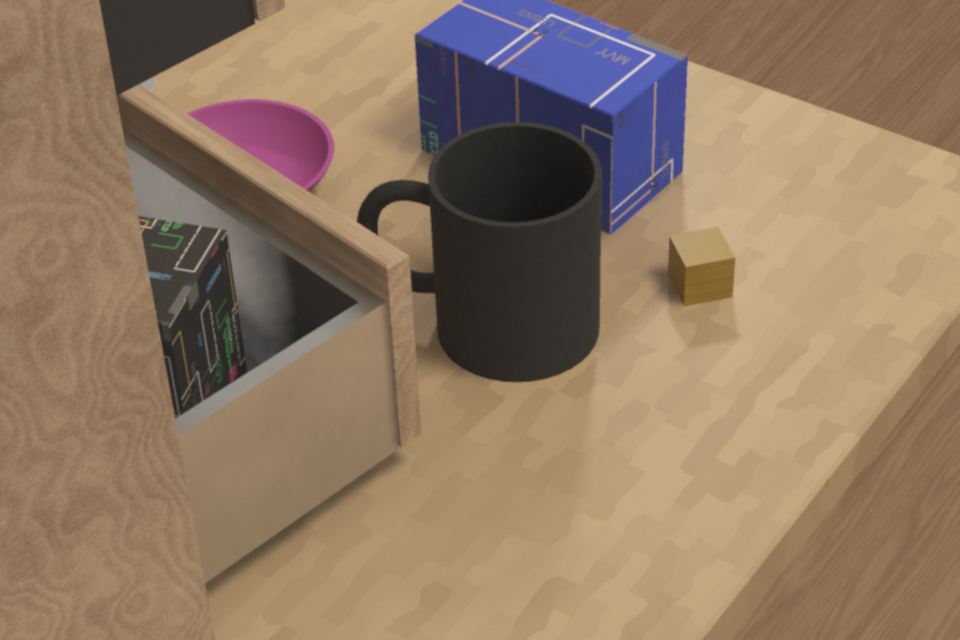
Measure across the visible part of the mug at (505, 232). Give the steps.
True size ≈ 11.9 cm
Edge pixels: (446, 143), (588, 354)
Size in the image = √((588 − 446)² + (354 − 143)²) = 254 px
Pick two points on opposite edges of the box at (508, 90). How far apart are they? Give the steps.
True size ≈ 14.7 cm
Edge pixels: (415, 54), (683, 157)
Size in the image = √((683 − 415)² + (157 − 54)²) = 287 px
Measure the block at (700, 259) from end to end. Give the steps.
True size ≈ 3.4 cm
Edge pixels: (695, 231), (708, 301)
Size in the image = √((708 − 695)² + (301 − 231)²) = 71 px
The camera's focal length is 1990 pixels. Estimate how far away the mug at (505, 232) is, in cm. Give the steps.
Distance = focal length × true size ÷ size in the image = 1990 × 11.9 ÷ 254 = 93.2 cm
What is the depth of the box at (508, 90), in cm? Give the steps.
Distance = focal length × true size ÷ size in the image = 1990 × 14.7 ÷ 287 = 101.9 cm
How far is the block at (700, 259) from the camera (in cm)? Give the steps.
Distance = focal length × true size ÷ size in the image = 1990 × 3.4 ÷ 71 = 95.3 cm
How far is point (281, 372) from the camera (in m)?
0.783
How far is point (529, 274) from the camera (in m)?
0.876
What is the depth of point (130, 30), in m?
0.645
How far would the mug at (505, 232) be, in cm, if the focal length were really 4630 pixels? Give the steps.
Distance = focal length × true size ÷ size in the image = 4630 × 11.9 ÷ 254 = 216.9 cm
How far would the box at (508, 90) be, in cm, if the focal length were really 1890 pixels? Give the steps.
Distance = focal length × true size ÷ size in the image = 1890 × 14.7 ÷ 287 = 96.8 cm
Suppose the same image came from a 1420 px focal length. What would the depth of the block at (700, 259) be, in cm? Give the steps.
Distance = focal length × true size ÷ size in the image = 1420 × 3.4 ÷ 71 = 68.0 cm
